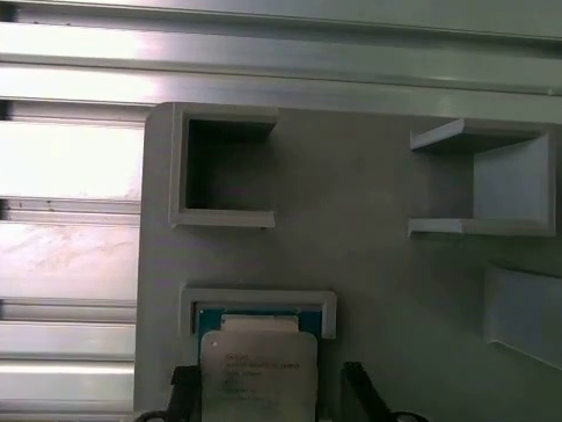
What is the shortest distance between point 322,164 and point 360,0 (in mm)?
73

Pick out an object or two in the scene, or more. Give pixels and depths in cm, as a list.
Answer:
- cpu (257, 384): 16.6 cm

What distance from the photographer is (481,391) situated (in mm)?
197

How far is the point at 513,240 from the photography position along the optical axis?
0.654ft

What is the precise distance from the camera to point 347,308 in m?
0.188

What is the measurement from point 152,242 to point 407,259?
0.102m

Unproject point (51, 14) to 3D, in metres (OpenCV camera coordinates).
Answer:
(-0.095, -0.081, 0.180)

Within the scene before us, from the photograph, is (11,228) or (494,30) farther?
(494,30)

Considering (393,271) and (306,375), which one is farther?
(393,271)

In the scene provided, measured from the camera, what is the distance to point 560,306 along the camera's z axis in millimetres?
160

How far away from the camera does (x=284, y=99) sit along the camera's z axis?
0.628 ft

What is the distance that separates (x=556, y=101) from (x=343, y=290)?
5.01 inches

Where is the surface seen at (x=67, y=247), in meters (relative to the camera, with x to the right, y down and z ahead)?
(-0.085, 0.015, 0.178)

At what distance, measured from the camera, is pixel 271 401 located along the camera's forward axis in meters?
0.168

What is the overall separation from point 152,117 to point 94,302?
0.077m

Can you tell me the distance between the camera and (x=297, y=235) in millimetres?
185

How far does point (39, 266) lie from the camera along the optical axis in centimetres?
17.6
